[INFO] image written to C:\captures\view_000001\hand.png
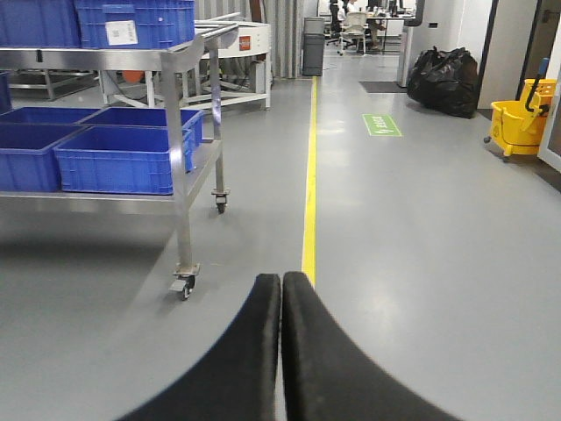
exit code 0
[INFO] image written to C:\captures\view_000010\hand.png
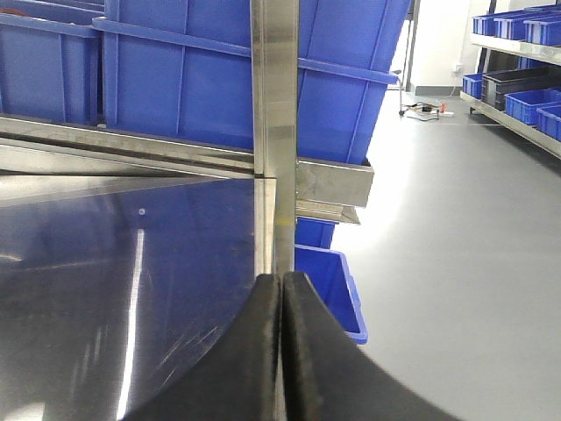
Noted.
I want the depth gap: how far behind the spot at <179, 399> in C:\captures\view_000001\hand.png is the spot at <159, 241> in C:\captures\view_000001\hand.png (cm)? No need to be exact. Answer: 196 centimeters
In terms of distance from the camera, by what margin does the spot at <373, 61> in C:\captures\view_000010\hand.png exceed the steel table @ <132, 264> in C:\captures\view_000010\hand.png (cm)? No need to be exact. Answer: 26 centimeters
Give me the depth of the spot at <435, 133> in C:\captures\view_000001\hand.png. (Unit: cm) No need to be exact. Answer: 375 centimeters
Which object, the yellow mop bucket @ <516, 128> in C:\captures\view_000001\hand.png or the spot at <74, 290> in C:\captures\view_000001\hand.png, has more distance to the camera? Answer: the yellow mop bucket @ <516, 128> in C:\captures\view_000001\hand.png
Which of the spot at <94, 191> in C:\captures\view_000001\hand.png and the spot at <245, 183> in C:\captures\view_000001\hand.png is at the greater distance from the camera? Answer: the spot at <245, 183> in C:\captures\view_000001\hand.png
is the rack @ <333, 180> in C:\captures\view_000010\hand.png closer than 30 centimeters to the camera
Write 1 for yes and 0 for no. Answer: 0
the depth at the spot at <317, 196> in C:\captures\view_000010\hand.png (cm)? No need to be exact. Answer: 74 centimeters
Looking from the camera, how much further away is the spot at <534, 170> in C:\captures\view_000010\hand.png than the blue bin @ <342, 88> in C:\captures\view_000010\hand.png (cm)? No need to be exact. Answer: 229 centimeters
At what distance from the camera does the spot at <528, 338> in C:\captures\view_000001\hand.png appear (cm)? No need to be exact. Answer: 147 centimeters
